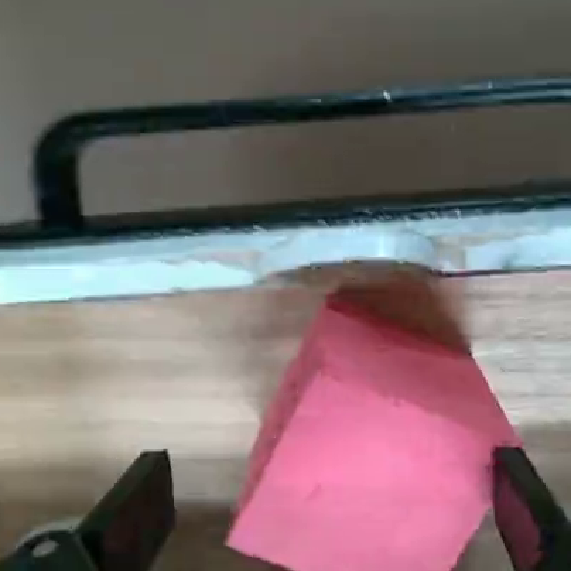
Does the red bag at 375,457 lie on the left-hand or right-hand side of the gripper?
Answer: That's right.
